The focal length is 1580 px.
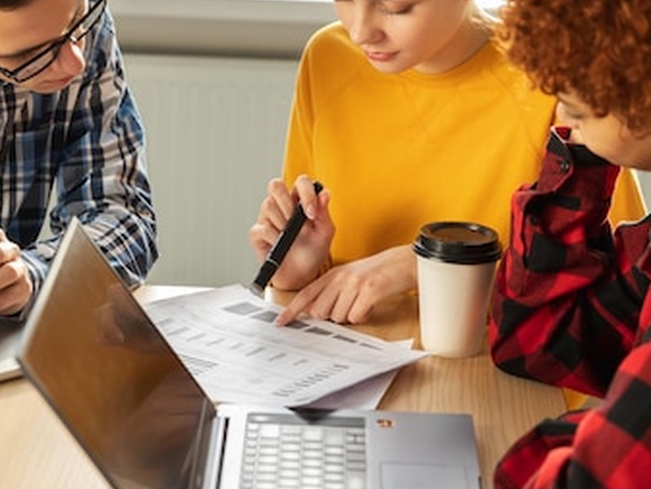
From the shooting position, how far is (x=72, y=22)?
1.70m

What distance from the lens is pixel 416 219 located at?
190 cm

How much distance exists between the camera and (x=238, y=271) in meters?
2.88

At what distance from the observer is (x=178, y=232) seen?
284 centimetres

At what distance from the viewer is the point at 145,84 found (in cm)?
273

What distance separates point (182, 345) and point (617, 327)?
415 mm

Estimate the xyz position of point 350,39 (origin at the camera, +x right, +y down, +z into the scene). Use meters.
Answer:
(0.03, -0.25, 1.95)

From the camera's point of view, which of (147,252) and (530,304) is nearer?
(530,304)

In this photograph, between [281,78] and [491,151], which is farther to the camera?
[281,78]

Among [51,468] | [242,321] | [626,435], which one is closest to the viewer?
[626,435]

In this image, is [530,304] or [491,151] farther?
[491,151]

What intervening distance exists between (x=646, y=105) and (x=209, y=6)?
1.54 m

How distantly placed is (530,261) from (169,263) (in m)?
1.43

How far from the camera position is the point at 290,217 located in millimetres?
1709

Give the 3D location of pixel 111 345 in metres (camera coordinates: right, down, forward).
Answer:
(-0.17, 0.08, 1.23)

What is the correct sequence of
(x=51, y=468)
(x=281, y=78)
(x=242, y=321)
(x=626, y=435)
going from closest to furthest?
(x=626, y=435)
(x=51, y=468)
(x=242, y=321)
(x=281, y=78)

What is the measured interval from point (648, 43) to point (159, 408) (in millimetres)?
473

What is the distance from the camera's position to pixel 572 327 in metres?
1.50

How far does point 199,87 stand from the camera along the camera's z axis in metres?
2.74

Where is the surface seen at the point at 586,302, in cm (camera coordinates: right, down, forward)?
(25, 6, 153)

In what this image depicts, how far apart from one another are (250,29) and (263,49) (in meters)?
0.05

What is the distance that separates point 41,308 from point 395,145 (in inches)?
35.8

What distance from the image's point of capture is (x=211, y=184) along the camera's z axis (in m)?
2.81
